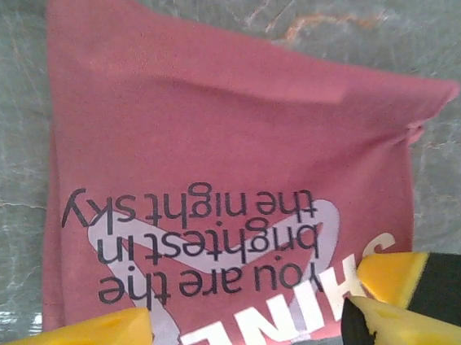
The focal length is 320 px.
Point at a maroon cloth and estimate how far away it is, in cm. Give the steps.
Pixel: (230, 171)
Opposite edges: (50, 158), (410, 249)
Apparent span = √((410 − 50)² + (249 − 158)²) = 371 px
True span ≈ 22.2 cm
Distance from the camera = focal length × true span / apparent span = 320 × 22.2 / 371 = 19.1 cm
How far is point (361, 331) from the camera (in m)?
0.078
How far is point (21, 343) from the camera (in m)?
0.069
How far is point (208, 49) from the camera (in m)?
0.182
